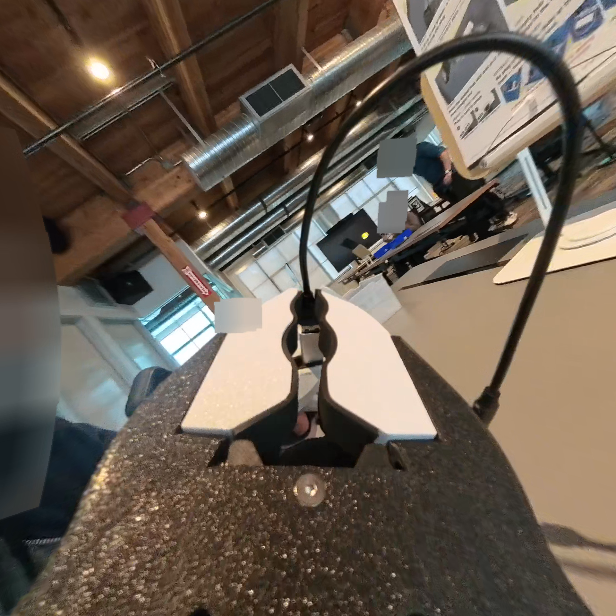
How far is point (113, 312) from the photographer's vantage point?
145.19 inches

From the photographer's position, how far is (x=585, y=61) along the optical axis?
28.2 cm

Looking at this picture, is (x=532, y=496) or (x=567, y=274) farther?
(x=567, y=274)

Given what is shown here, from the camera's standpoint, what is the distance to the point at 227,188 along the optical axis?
4.259 metres

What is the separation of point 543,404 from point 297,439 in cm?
19.6

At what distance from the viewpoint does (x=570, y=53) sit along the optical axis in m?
0.291

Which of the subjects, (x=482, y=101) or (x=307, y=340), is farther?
(x=482, y=101)

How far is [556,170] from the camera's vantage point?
3670 mm

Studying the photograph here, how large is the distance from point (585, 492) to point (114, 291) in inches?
196.18

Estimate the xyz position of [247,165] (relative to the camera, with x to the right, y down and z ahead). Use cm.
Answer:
(-103.6, -243.7, 442.5)

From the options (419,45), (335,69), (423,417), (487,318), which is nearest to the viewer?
(423,417)

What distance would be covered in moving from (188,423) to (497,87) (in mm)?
554

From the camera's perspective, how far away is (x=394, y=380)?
7.8 centimetres

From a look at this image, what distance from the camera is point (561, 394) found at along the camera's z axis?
190mm

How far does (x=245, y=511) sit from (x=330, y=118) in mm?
5667

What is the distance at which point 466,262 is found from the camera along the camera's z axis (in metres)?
0.602

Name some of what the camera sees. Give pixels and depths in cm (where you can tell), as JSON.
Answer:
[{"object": "silver plug", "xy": [309, 346], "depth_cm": 18.8}, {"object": "black cable", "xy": [323, 159]}]

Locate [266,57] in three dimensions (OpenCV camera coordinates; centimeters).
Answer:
(-48.9, -296.7, 306.6)
